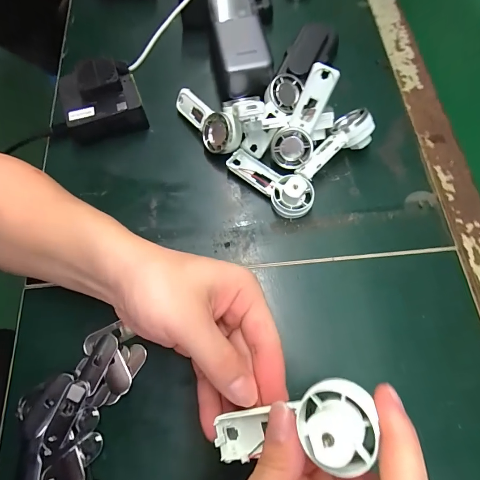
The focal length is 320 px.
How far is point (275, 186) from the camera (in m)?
0.301
